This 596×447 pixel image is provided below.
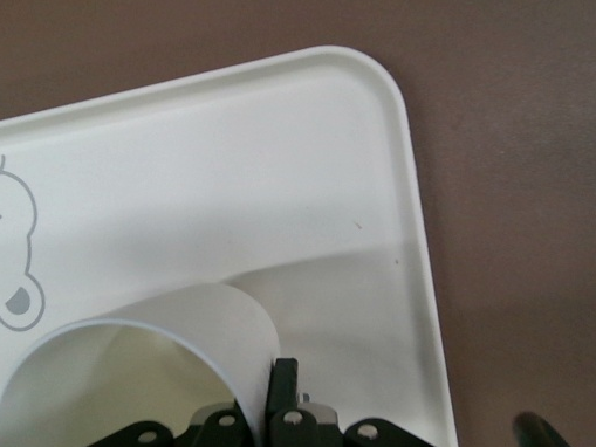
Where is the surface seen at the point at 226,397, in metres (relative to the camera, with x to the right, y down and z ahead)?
(-0.032, 0.079, 0.206)

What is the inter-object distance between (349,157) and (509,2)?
91 mm

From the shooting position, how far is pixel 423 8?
0.190 metres

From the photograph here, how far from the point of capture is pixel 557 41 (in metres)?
0.181

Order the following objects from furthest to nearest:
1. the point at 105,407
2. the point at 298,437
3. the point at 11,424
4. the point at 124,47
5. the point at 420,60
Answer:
the point at 124,47 > the point at 420,60 > the point at 105,407 > the point at 11,424 > the point at 298,437

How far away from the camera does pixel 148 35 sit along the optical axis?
0.696 feet

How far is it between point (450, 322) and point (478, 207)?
0.168 ft

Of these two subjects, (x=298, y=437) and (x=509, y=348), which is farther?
(x=509, y=348)

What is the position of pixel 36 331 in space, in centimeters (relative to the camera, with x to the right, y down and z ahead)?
(-13.4, 5.6, 23.3)

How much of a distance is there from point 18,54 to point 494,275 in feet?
0.823

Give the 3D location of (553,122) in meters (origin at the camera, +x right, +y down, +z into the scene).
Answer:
(0.105, -0.042, 0.184)

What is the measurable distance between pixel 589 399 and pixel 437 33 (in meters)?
0.168

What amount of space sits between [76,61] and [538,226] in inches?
8.89

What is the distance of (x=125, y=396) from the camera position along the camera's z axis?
0.175 m

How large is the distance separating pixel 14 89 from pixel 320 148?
0.159 metres

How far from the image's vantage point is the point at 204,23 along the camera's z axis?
0.679 ft

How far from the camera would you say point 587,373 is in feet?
0.620

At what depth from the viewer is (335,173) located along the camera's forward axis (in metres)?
0.198

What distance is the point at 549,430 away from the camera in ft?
0.597

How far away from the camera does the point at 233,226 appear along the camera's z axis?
209mm

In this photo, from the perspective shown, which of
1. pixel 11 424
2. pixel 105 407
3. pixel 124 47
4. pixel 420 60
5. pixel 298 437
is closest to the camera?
pixel 298 437

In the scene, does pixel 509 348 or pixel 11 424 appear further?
pixel 509 348

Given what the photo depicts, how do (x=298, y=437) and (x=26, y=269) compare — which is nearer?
(x=298, y=437)
